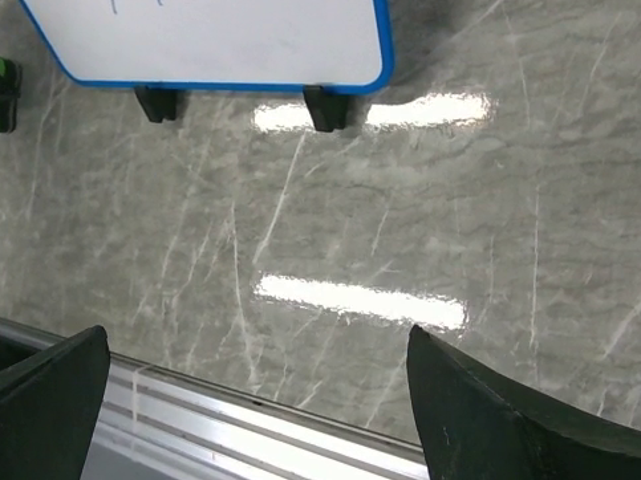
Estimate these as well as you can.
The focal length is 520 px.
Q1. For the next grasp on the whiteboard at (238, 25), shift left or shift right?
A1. Looks like left.

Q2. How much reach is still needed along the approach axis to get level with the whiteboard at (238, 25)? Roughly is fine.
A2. Roughly 23 cm.

